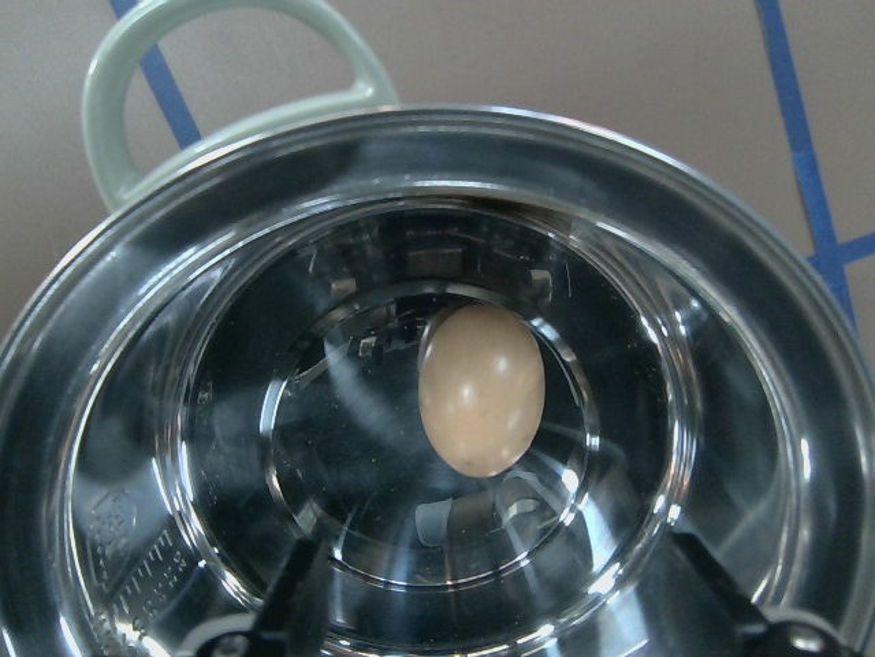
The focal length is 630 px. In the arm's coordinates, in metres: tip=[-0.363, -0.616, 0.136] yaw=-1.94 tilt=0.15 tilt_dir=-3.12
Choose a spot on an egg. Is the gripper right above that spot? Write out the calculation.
Egg: at (481, 366)
Going straight down, the gripper lands at: (461, 431)
Error right in the picture ≈ 0.008 m
Error up in the picture ≈ 0.024 m
Picture right, in the arm's axes = (cos(yaw), sin(yaw)) = (cos(-1.94), sin(-1.94)) = (-0.361, -0.933)
Picture up, in the arm's axes = (-sin(yaw), cos(yaw)) = (0.933, -0.361)
Move = error right × picture right + error up × picture up = 0.008 × (-0.361, -0.933) + 0.024 × (0.933, -0.361) = (0.020, -0.016) m
Goal = tip + move = (-0.363, -0.616) + (0.020, -0.016) = (-0.343, -0.632) m
Length of the move = √(0.020² + (-0.016)²) = 0.026 m
Lined up (within 0.02 m)? 0.026 ≥ 0.02, so no
